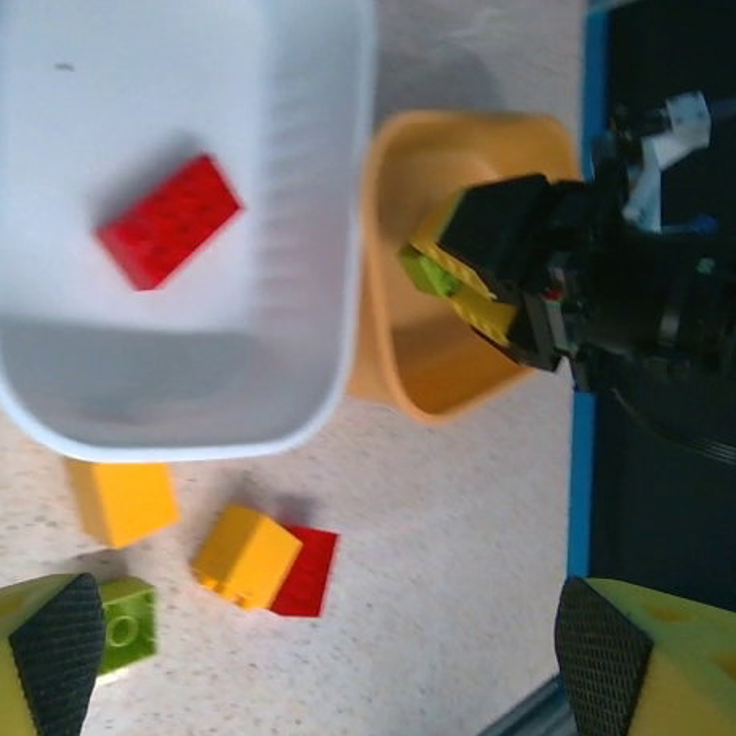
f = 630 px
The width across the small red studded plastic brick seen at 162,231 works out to 3 cm.
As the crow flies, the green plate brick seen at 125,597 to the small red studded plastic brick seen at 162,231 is 16 cm.
